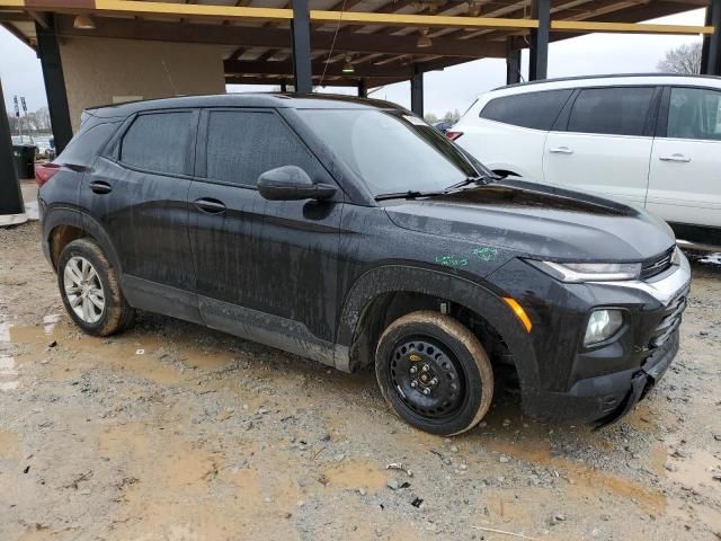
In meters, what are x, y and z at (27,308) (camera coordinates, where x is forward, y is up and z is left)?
(5.30, -0.35, 3.09)

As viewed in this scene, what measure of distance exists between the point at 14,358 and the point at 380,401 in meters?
2.76

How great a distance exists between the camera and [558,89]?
245 inches

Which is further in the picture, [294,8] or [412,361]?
[294,8]

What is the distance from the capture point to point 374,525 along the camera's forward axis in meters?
2.41

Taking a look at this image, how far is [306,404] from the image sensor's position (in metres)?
3.42

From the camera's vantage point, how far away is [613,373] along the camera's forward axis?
256 centimetres

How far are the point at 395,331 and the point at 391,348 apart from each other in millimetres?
111

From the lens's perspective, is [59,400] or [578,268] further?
[59,400]

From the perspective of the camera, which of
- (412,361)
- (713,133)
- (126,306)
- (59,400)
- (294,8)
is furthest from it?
(294,8)

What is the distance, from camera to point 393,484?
2668 mm

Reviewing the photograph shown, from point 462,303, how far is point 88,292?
309 cm

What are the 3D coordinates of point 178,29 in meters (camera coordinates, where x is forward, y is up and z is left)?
(10.55, 4.44, 3.35)

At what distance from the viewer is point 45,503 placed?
2566 millimetres

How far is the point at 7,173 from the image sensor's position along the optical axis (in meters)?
9.06

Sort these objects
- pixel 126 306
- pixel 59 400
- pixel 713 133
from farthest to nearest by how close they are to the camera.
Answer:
pixel 713 133
pixel 126 306
pixel 59 400

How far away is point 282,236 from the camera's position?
323 cm

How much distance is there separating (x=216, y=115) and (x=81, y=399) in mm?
1950

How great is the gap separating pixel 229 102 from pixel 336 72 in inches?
619

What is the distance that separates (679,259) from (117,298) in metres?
3.73

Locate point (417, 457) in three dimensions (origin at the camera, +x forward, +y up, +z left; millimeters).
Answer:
(2859, -932, -284)

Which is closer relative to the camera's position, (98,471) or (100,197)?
(98,471)

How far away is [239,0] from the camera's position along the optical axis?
410 inches
